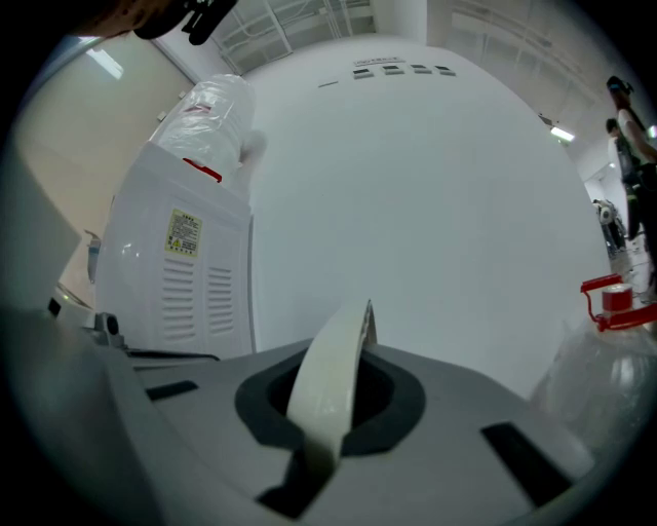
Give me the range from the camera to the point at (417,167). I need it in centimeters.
It's roughly 28.2 centimeters from the lens.
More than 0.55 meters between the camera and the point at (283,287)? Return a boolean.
False
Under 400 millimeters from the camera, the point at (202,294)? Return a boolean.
True
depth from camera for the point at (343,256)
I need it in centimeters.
28.9 centimeters, roughly.
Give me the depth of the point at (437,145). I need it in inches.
Around 10.9 inches.
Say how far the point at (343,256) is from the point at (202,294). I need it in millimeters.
Close to 258 millimeters.
